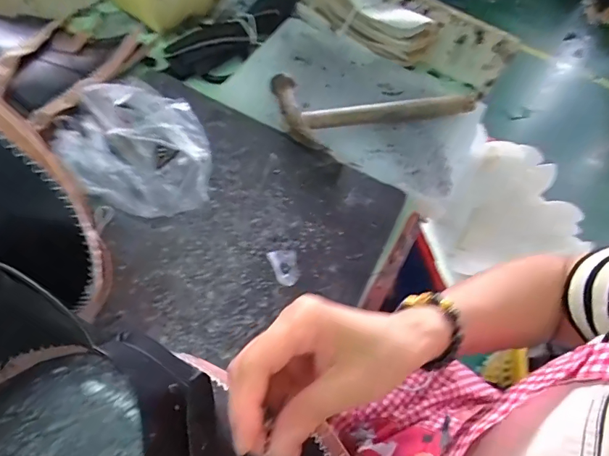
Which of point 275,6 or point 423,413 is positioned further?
point 275,6

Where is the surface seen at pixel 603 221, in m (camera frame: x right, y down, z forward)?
(1.052, -0.024, 1.486)

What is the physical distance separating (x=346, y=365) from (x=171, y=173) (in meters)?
0.275

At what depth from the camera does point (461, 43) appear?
58.6 cm

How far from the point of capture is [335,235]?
16.48 inches

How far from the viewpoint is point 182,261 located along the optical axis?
37.8 cm

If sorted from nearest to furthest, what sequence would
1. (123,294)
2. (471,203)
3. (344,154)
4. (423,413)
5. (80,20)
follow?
(123,294)
(423,413)
(344,154)
(80,20)
(471,203)

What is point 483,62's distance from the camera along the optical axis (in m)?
0.596

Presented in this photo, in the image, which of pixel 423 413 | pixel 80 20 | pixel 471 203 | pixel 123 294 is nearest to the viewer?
pixel 123 294

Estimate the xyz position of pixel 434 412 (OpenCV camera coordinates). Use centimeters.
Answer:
(12.9, 18.4, 42.0)

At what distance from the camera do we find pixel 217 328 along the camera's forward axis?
35.0 cm

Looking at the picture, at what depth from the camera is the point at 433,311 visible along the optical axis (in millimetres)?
282

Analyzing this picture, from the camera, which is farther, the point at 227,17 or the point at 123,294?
the point at 227,17

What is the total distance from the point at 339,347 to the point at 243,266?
17.2cm

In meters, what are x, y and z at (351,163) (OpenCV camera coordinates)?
(0.052, -0.071, 0.465)

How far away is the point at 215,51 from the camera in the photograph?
0.542 meters

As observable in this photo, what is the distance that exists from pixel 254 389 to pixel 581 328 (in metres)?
0.273

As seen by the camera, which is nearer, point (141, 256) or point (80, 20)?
point (141, 256)

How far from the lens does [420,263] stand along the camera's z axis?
2.345 feet

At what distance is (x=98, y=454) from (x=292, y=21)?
548 mm

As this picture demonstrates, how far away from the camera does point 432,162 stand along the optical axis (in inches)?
19.24

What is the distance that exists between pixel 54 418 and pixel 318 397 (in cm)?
20.5

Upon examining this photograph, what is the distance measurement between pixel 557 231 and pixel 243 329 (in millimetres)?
679
